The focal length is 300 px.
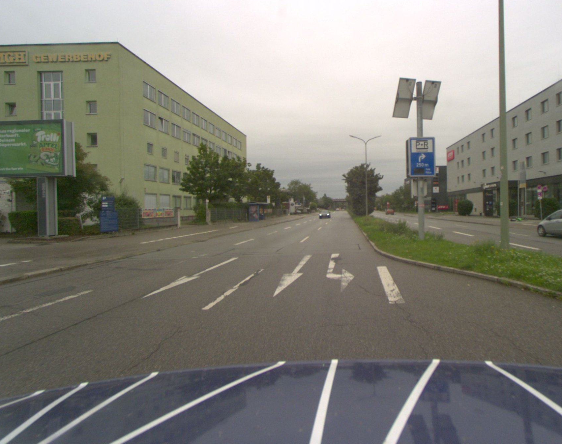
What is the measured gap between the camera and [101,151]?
115 feet

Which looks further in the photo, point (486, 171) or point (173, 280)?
point (486, 171)

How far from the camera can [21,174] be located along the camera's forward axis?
17547mm

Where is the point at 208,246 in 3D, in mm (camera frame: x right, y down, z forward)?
(-3472, 1216, 16545)

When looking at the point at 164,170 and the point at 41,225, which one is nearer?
the point at 41,225

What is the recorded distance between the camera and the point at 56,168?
17.1 m

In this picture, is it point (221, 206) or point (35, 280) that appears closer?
point (35, 280)

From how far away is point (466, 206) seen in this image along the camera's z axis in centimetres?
4391

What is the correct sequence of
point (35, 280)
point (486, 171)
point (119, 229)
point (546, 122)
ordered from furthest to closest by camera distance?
point (486, 171) > point (546, 122) > point (119, 229) > point (35, 280)

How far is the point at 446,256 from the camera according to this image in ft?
24.7

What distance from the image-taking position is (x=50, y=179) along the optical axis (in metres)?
17.5

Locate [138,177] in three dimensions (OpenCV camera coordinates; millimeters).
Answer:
(-15319, -5118, 37219)

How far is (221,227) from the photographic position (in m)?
29.9

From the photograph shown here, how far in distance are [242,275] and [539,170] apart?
4100cm

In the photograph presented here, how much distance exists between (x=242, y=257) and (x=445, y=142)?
28.6 feet

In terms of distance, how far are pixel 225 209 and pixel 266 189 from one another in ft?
42.0

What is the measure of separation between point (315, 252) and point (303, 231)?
1157 cm

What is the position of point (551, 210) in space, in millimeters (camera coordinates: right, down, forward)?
(26052, -1047, 24501)

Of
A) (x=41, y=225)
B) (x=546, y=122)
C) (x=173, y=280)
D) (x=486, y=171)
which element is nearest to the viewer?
(x=173, y=280)

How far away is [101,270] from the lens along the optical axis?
11.1m

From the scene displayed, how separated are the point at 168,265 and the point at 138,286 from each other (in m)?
3.06

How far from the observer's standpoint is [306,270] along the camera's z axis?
8470mm

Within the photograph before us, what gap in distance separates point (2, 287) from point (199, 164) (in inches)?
989
